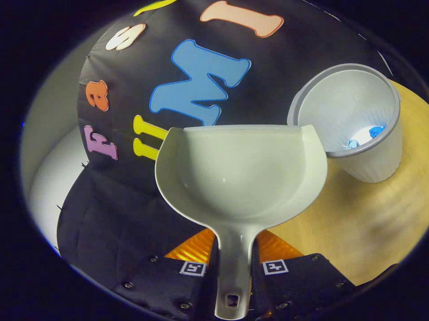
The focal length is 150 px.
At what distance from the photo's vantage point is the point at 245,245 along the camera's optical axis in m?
0.10

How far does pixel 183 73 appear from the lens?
16.71 inches

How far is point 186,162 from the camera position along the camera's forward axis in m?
0.19

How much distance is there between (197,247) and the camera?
0.09 metres

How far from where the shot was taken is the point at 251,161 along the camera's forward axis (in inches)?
6.67

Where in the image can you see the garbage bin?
[367, 164]

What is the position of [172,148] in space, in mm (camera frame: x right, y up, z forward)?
(-59, 19, 194)

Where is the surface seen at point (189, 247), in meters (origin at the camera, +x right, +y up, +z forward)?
(-0.023, -0.077, 0.093)

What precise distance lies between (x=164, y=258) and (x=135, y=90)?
650 millimetres

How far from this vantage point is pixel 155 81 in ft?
1.45

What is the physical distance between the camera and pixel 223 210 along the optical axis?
153 millimetres

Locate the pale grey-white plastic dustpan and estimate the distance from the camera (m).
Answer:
(240,174), 0.167 m

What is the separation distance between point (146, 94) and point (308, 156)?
0.61 meters

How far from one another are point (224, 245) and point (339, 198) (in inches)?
14.84

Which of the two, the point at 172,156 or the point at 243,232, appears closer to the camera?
the point at 243,232

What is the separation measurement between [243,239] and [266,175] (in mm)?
87

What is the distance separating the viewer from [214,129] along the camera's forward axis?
0.19 m

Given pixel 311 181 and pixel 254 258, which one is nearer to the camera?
pixel 254 258

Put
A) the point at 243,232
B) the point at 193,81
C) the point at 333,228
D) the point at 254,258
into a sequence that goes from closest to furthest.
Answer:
the point at 254,258, the point at 243,232, the point at 333,228, the point at 193,81
